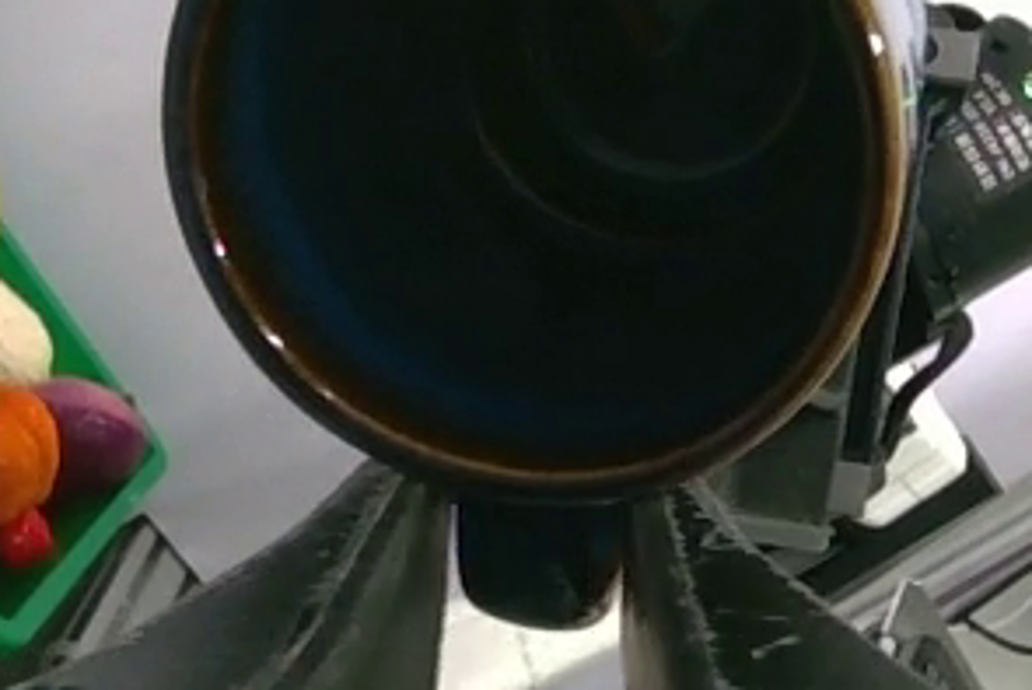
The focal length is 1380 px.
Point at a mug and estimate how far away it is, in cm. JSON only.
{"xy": [547, 50], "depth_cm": 14.0}
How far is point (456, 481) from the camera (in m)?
0.113
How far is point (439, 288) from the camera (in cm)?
12.9
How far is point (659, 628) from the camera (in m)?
0.093
